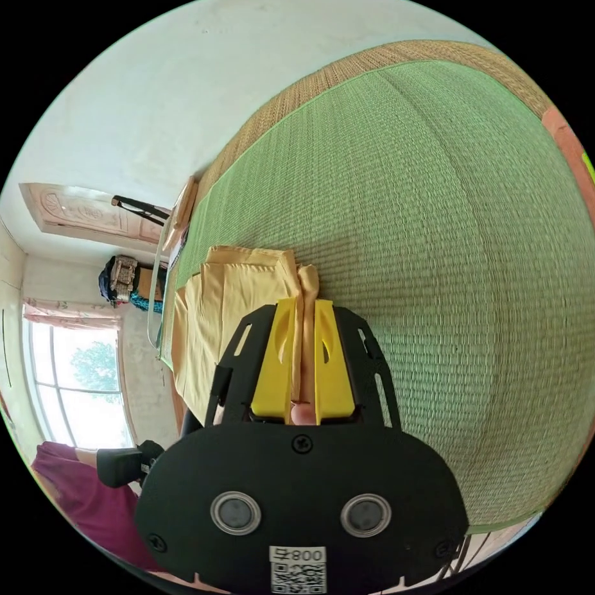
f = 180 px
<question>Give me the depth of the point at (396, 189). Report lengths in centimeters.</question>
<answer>14.1 cm</answer>
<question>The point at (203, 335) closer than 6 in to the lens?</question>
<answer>No</answer>
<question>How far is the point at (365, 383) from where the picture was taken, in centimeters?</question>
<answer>6.5 cm</answer>
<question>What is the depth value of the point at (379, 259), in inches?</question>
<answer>5.9 in</answer>
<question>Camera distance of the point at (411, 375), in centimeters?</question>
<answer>11.5 cm</answer>
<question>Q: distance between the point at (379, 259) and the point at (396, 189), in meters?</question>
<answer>0.077 m</answer>
